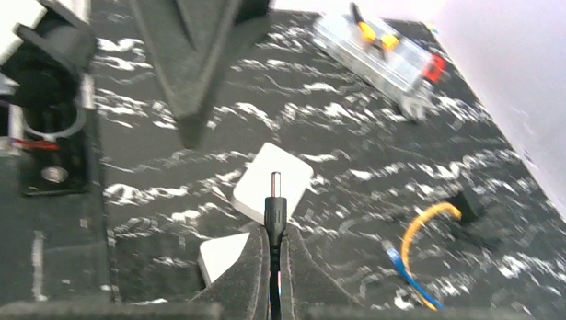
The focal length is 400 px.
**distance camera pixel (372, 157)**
613 mm

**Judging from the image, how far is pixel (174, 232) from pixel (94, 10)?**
394 mm

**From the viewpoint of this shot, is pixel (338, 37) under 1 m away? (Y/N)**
Y

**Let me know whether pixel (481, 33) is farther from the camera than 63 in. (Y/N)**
N

